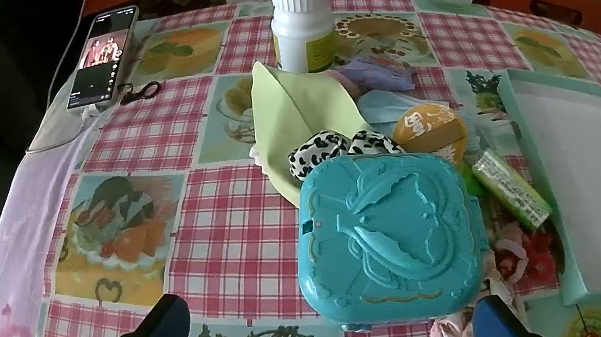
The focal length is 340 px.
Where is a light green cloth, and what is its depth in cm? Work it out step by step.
Location: (292, 106)
Endpoints: (259, 154), (328, 75)
Size in the image = sqrt((328 - 259)^2 + (154 - 75)^2) = 105 px
True size ≈ 7.9 cm
Depth = focal length * true size / size in the image = 340 * 7.9 / 105 = 25.6 cm
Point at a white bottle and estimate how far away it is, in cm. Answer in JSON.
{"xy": [301, 25], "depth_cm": 25.6}
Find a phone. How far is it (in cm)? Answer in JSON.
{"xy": [101, 59], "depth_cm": 32.0}
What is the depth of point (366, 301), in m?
0.128
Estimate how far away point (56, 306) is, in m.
0.197
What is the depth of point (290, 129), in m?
0.235
